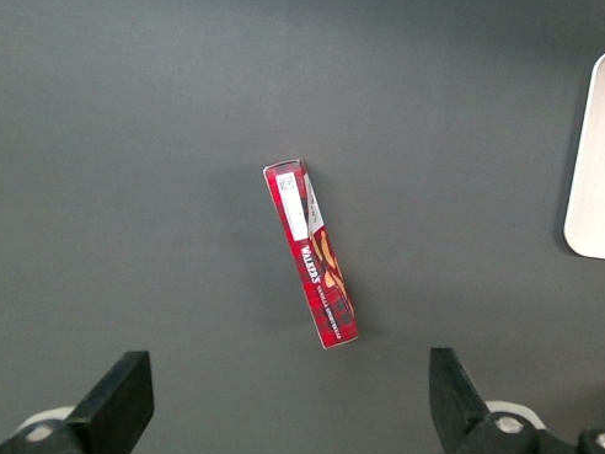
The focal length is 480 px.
Q1. How far away is the cookie box at (315, 255) from the hand's fingertips?
A1. 367 millimetres

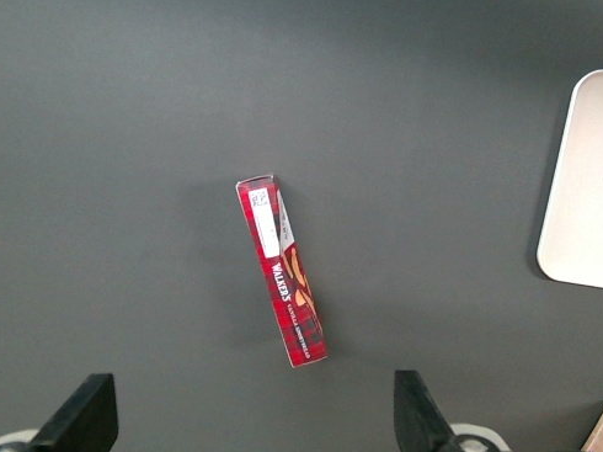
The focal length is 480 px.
Q2. How far away is the box at (283, 271) from the hand's fingertips?
A2. 353 millimetres

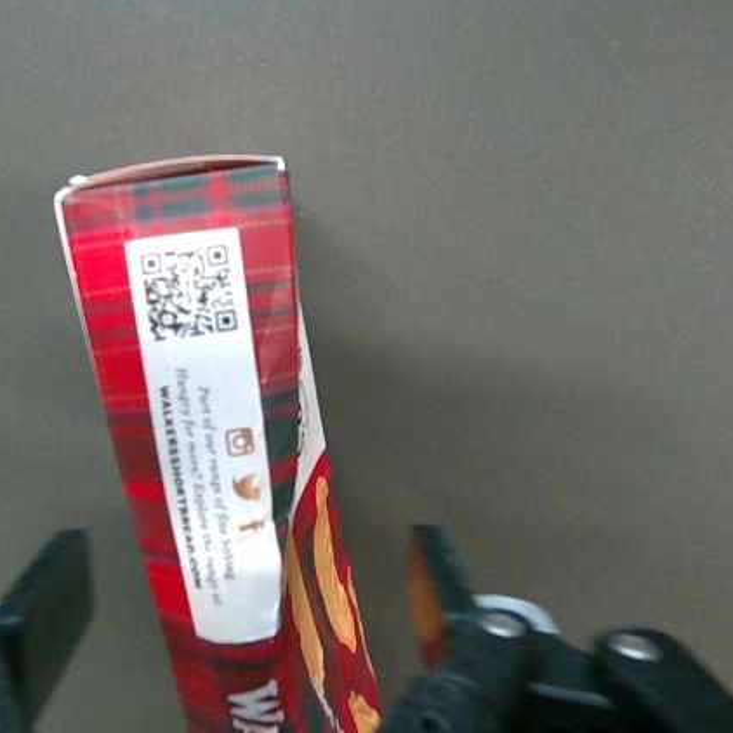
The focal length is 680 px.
Q3. How far away is the red cookie box at (219, 455) from the hand's fingertips?
A3. 57 millimetres

